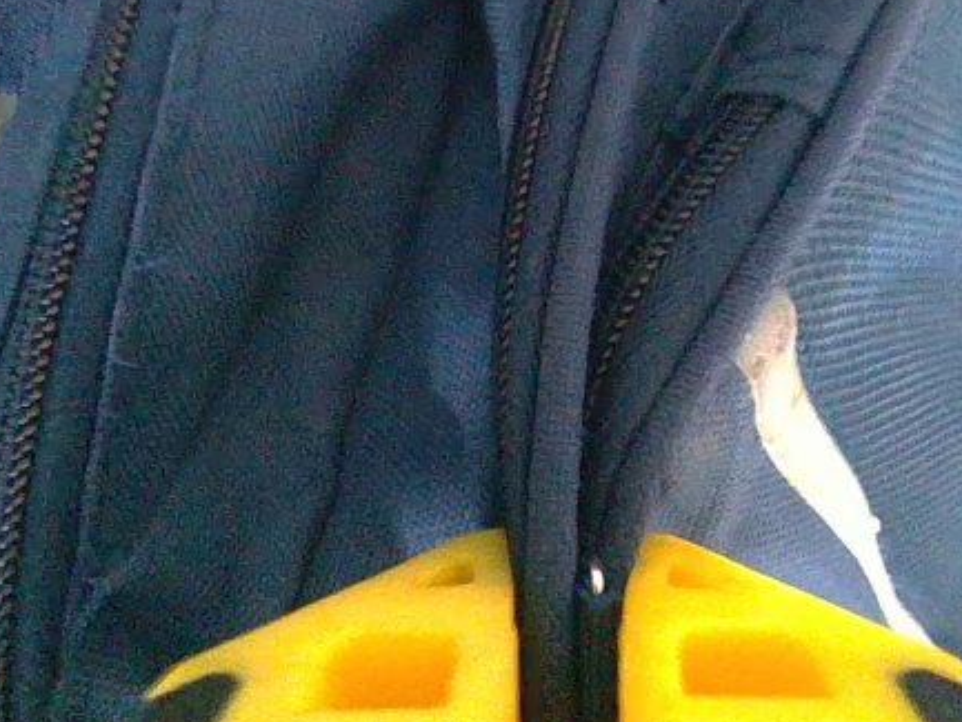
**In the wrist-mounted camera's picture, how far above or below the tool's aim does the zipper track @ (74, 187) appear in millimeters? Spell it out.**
thirty-seven millimetres up

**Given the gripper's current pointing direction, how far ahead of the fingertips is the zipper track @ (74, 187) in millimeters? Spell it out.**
twenty-two millimetres

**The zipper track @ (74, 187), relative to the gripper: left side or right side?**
left

